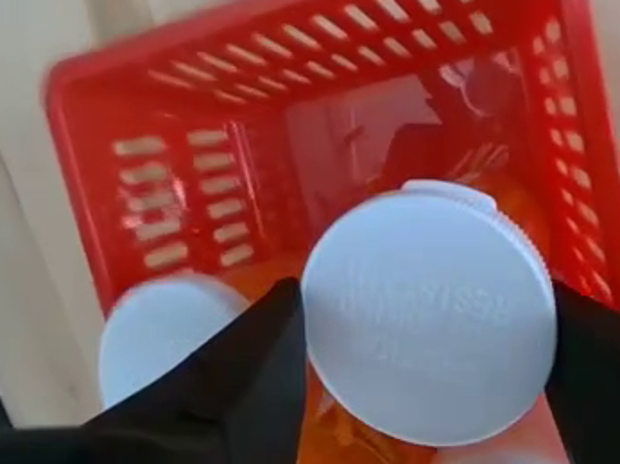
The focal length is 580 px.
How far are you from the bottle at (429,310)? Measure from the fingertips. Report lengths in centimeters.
I'd put it at 1.7 cm.

